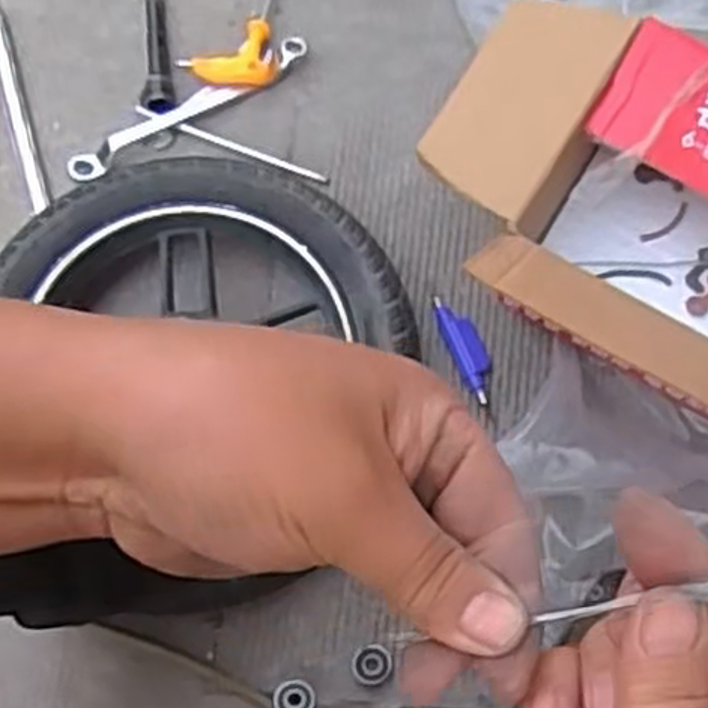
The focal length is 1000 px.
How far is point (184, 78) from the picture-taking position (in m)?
0.979

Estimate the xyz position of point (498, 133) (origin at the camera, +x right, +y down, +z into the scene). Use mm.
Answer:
(111, -164, 775)

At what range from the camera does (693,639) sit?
20.8cm

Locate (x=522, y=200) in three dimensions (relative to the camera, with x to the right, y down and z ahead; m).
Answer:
(0.124, -0.109, 0.738)

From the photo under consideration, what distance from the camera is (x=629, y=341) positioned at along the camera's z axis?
0.631 meters

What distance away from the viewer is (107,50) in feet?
3.291

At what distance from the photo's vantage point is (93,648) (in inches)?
31.36

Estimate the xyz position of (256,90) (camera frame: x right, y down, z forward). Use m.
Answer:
(-0.081, -0.232, 0.973)

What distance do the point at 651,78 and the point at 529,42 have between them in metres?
0.107

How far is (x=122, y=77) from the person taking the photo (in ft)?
3.221

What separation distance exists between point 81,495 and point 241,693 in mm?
563

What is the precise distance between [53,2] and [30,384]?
0.881m

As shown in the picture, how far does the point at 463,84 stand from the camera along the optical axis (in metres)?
0.825

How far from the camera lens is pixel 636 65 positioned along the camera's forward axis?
77.1 centimetres

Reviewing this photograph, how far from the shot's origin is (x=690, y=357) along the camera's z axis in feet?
2.132

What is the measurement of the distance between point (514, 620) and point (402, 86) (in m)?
0.787
